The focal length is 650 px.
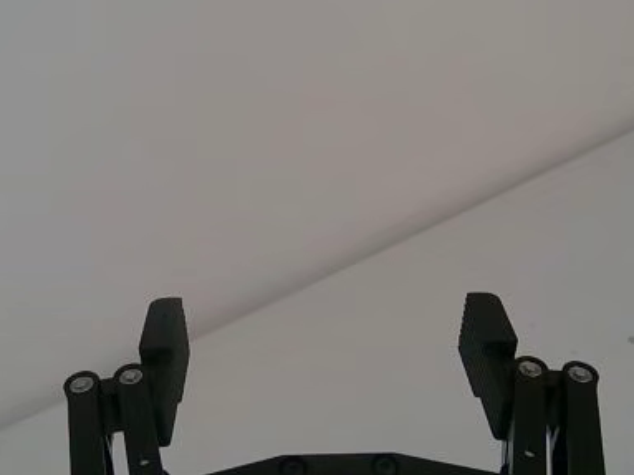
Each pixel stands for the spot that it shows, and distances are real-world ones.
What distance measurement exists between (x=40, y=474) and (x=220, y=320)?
123 millimetres

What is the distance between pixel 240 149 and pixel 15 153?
0.359 ft

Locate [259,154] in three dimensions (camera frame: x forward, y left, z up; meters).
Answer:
(0.344, 0.031, 0.044)

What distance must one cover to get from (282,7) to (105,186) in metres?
0.121

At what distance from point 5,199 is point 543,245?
0.942 feet

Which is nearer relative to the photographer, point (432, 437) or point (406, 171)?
point (432, 437)

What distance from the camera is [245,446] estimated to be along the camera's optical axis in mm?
274

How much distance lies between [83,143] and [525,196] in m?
0.283

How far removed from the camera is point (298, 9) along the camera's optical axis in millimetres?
322

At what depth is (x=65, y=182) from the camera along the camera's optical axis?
0.957 feet

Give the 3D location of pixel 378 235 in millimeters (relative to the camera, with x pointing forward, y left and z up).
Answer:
(417, -39, 1)

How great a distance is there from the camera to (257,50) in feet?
1.047

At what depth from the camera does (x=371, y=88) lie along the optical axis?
0.369m

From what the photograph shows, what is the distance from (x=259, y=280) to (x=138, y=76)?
0.136 metres

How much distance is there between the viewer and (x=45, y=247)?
0.298 metres

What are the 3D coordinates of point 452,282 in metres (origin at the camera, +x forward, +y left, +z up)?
(0.360, -0.074, -0.025)

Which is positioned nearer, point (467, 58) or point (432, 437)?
point (432, 437)

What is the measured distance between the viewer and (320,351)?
322 mm

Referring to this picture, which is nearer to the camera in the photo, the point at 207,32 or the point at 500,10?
the point at 207,32

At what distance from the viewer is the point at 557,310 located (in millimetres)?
331

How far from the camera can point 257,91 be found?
1.079 ft
